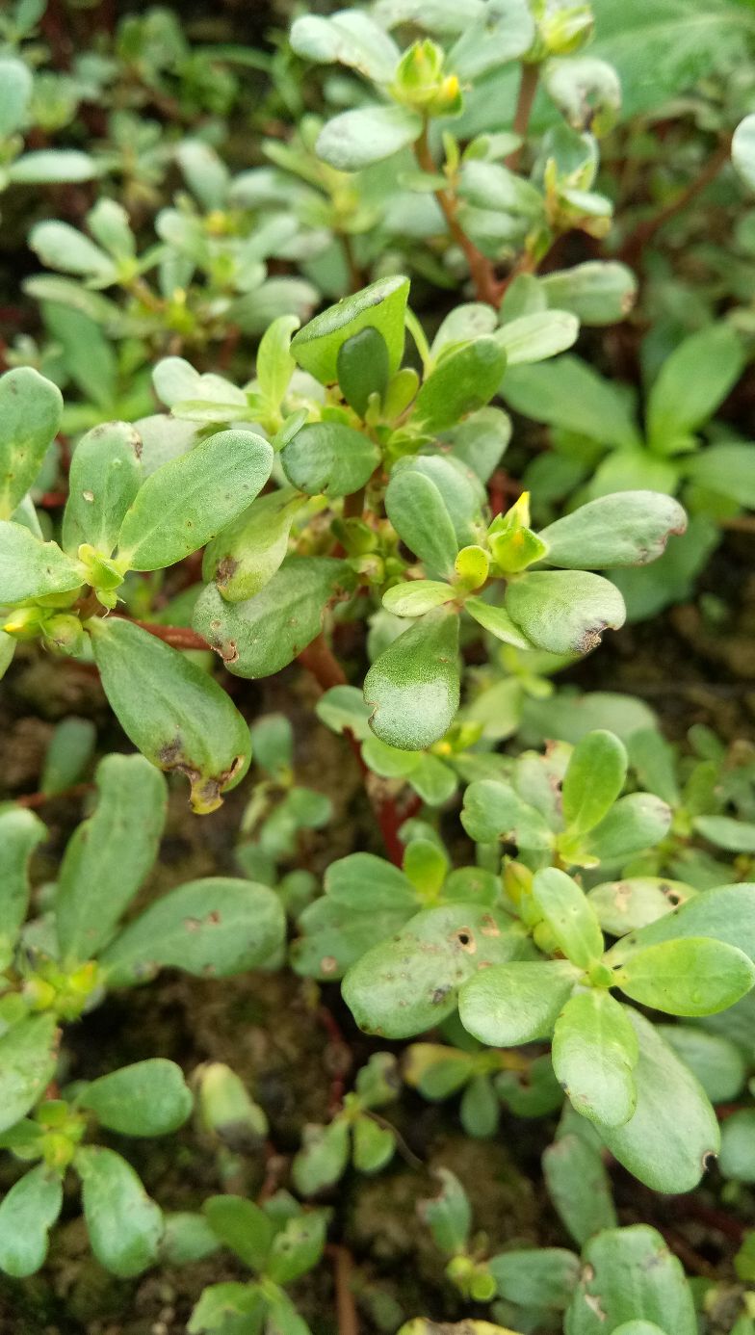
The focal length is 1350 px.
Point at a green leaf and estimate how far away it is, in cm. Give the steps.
Position in the image: (108, 854)
Opposite edges: (68, 961), (143, 758)
Span in the image = √((143 - 68)² + (961 - 758)²) = 216 px
Real span ≈ 3.1 cm
Depth = focal length × real span / span in the image = 1350 × 3.1 / 216 = 19.4 cm
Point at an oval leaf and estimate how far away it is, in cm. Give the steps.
Position in the image: (170, 709)
Opposite edges: (96, 618), (232, 785)
Span in the image = √((232 - 96)² + (785 - 618)²) = 215 px
Real span ≈ 2.5 cm
Depth = focal length × real span / span in the image = 1350 × 2.5 / 215 = 15.7 cm
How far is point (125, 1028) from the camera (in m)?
0.22
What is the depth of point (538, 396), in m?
0.25
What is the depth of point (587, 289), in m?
0.21
